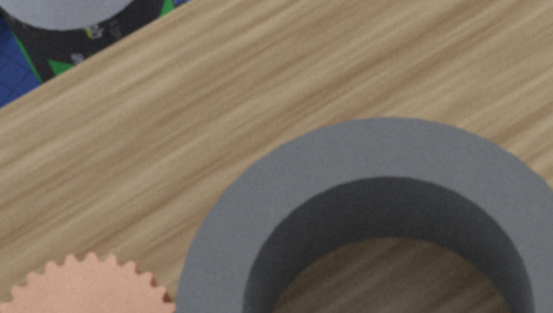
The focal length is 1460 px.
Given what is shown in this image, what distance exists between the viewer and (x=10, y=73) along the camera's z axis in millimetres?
906

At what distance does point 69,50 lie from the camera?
758 mm

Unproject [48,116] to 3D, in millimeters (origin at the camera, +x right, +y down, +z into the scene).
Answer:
(-71, -13, 462)

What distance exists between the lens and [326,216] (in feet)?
1.343

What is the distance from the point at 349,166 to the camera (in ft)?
1.295

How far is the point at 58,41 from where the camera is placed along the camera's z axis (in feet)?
2.458

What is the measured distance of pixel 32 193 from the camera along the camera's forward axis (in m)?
0.453

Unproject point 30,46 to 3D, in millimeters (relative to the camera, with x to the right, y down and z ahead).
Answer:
(-128, -57, 771)

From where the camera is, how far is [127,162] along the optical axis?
0.454 meters

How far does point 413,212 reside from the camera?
0.415 m

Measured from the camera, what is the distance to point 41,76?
809 mm

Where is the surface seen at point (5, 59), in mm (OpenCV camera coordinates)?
(-166, -59, 911)
